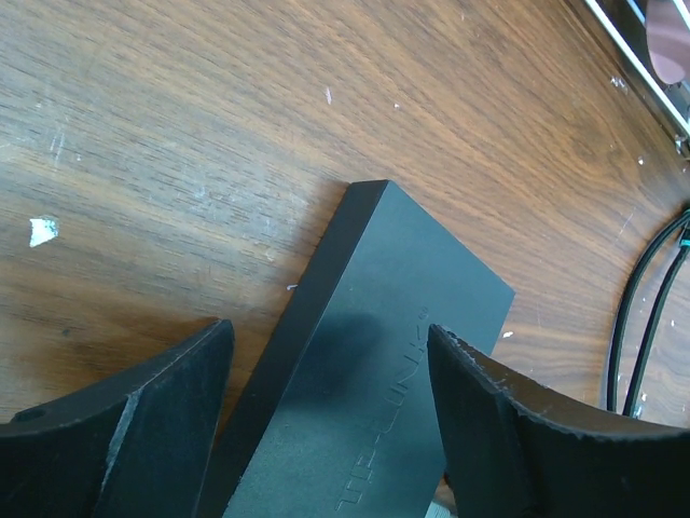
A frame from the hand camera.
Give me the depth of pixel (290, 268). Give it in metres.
Around 0.164 metres.
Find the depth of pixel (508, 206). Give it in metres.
I'd say 0.240 metres.
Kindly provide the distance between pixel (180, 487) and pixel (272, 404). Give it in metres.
Approximately 0.043 metres.
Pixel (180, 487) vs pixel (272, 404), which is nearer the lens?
That would be pixel (180, 487).
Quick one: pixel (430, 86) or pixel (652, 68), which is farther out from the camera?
I think pixel (652, 68).
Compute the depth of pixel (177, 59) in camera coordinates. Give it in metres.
Roughly 0.134 metres.
